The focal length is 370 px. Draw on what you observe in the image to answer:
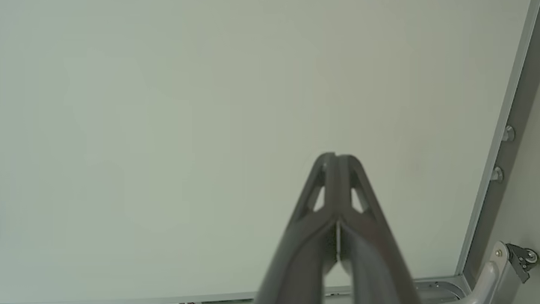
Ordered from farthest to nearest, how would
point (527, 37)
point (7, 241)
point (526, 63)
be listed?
1. point (7, 241)
2. point (526, 63)
3. point (527, 37)

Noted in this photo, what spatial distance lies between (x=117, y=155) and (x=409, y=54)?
0.555m

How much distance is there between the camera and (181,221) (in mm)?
792

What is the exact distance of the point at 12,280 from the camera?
0.885m

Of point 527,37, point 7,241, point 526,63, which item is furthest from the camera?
point 7,241

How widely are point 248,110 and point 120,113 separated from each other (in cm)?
21.6

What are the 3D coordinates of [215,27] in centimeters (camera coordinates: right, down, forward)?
(-8.5, -19.9, 59.3)

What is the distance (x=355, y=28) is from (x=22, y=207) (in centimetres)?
71.3

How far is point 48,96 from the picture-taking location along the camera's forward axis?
2.132ft

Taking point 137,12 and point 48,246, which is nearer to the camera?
point 137,12

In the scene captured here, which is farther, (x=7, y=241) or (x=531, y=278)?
(x=7, y=241)

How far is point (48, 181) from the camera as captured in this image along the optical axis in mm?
741

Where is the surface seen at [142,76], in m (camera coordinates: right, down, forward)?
(-0.208, -0.125, 0.634)

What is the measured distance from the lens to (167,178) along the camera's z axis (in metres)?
0.736

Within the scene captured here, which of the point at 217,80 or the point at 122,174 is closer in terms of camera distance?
the point at 217,80

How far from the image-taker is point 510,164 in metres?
0.740

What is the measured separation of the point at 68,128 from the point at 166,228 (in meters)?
0.270

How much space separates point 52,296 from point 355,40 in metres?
0.882

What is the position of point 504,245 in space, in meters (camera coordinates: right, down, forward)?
(0.460, 0.187, 0.667)

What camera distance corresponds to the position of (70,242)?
32.55 inches

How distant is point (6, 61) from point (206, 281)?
1.908 ft

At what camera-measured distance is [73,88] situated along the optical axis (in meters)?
0.643

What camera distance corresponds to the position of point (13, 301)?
0.921m
